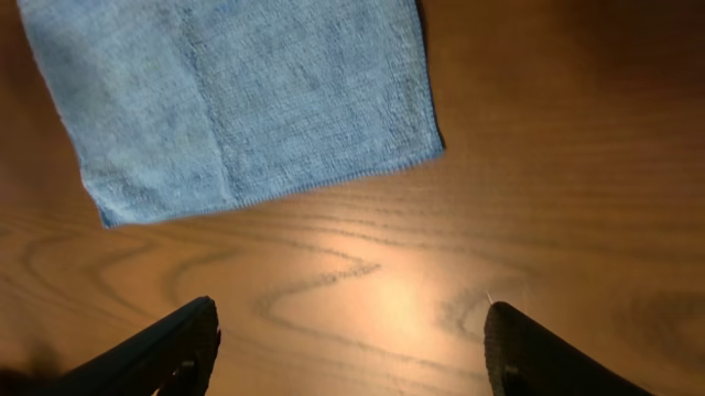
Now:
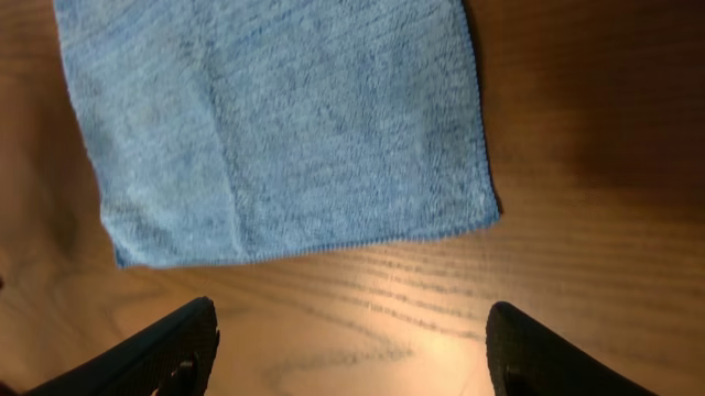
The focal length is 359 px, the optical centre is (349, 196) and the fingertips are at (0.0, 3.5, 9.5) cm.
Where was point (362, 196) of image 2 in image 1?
[334, 141]
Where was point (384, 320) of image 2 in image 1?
[357, 243]
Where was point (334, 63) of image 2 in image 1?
[305, 29]
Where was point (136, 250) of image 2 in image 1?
[122, 209]
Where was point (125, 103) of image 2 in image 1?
[99, 70]
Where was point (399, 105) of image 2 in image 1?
[362, 63]
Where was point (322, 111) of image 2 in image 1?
[296, 71]
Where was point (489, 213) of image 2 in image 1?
[435, 147]
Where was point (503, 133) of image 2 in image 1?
[444, 85]
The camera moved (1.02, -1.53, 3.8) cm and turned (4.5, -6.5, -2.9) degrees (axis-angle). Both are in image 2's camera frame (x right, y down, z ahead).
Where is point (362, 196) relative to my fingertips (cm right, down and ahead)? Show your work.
In image 1: (334, 141)
Lens distortion: small
With the camera's turn undone = (334, 141) rotated by (-4.5, 6.5, 2.9) degrees = (377, 170)
Shift in y = 170 - 196 = -26 px
Pixels from centre = 170 - 196 = -26 px
Depth = (focal length * move down - pixels from centre * move ahead) / shift = (359 * (-1.53) - (-26) * 3.8) / (-26) = (-549.27 - (-98.8)) / (-26) = -450.47 / (-26) = 17.3 cm
Right of the camera = (x - centre x) * depth / focal length = (362 - 349) * 17.3 / 359 = 0.6 cm
Down from the camera = (y - centre y) * depth / focal length = (196 - 196) * 17.3 / 359 = 0.0 cm
From the fingertips = (right, down, depth) - fingertips = (0.6, 0.0, 17.3) - (0.0, 3.5, 9.5) = (0.6, -3.5, 7.8) cm
Between the fingers? no
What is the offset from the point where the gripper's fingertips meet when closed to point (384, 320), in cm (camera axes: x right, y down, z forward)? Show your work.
In image 1: (357, 243)
Lens distortion: small
With the camera's turn undone = (357, 243) rotated by (-4.5, 6.5, 2.9) degrees = (395, 274)
Shift in y = 274 - 320 = -46 px
Pixels from centre = 274 - 196 = 78 px
Depth = (focal length * move down - pixels from centre * move ahead) / shift = (359 * (-1.53) - 78 * 3.8) / (-46) = (-549.27 - 296.4) / (-46) = -845.67 / (-46) = 18.4 cm
Right of the camera = (x - centre x) * depth / focal length = (384 - 349) * 18.4 / 359 = 1.8 cm
Down from the camera = (y - centre y) * depth / focal length = (320 - 196) * 18.4 / 359 = 6.4 cm
From the fingertips = (right, down, depth) - fingertips = (1.8, 6.4, 18.4) - (0.0, 3.5, 9.5) = (1.8, 2.9, 8.9) cm
Between the fingers? no
